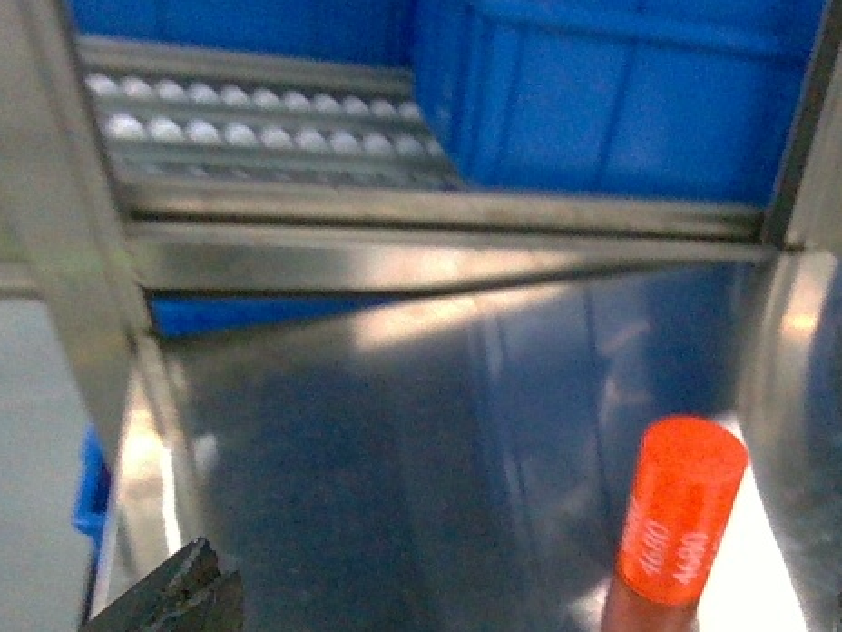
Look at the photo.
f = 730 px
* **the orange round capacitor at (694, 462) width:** 1.7 inches
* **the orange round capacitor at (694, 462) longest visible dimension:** 3.6 inches
